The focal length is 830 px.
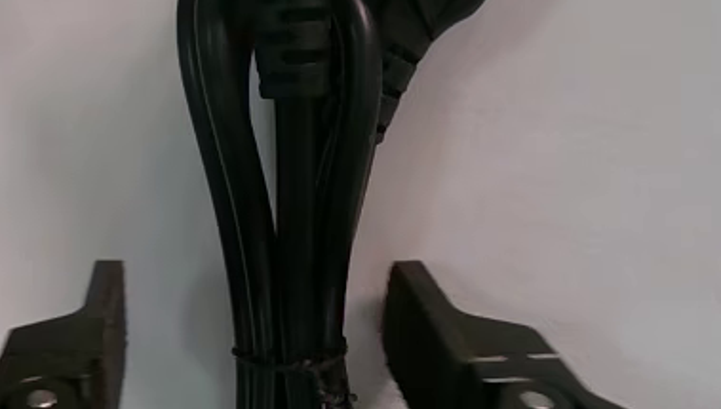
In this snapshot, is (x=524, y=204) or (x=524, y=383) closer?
(x=524, y=383)

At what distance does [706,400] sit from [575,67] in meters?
0.067

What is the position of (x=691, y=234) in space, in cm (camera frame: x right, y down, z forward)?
(5.9, 0.6, 16.3)

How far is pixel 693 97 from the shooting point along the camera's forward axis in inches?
6.36

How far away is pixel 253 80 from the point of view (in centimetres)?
16.3

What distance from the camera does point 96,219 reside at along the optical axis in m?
0.186

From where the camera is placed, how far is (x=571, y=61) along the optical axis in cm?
16.5

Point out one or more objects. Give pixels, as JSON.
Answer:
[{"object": "bundled power cable", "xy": [282, 29]}]

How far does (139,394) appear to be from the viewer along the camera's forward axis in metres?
0.188

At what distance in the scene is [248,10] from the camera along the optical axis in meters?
0.140

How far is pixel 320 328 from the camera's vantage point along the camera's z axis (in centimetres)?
15.0

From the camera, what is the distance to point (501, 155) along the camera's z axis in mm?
168

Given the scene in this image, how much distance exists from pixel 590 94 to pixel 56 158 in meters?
0.115

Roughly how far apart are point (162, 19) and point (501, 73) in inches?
2.82

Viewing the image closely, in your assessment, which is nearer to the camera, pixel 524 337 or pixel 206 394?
pixel 524 337

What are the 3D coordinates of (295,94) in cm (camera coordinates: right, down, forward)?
(-1.1, -1.8, 14.0)
